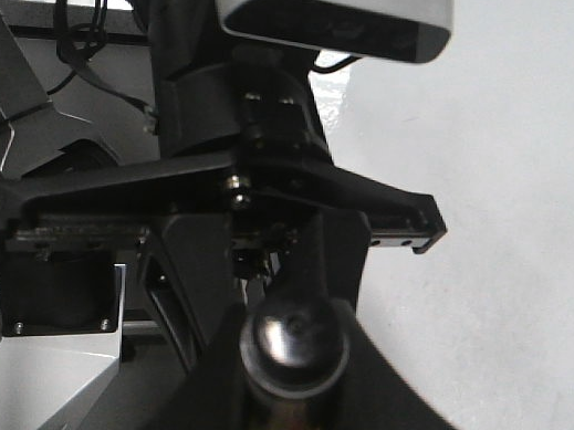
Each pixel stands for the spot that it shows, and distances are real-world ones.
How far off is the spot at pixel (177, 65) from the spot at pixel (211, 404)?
13.8cm
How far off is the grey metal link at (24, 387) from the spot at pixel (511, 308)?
38.7cm
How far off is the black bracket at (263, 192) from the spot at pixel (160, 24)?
8.0cm
